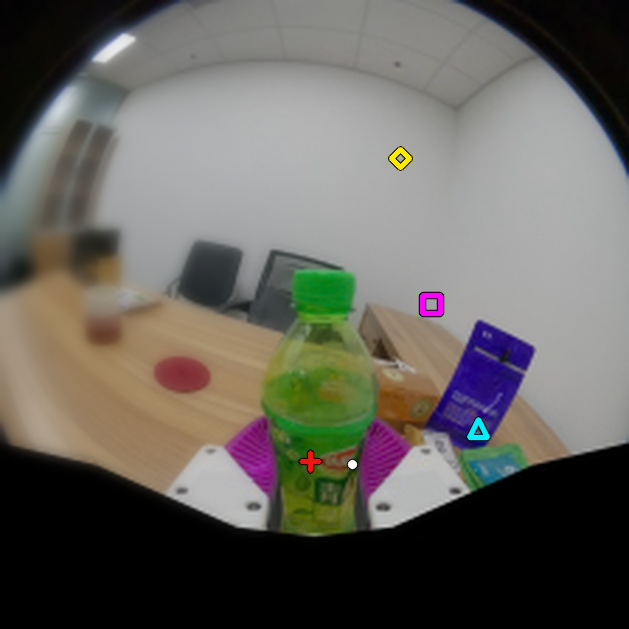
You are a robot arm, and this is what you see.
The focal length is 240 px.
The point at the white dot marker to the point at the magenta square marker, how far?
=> 62.0 inches
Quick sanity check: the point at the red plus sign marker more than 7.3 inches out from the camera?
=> no
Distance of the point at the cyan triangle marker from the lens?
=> 11.6 inches
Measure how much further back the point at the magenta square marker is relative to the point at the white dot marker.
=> 54.6 inches
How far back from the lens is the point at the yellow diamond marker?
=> 53.5 inches
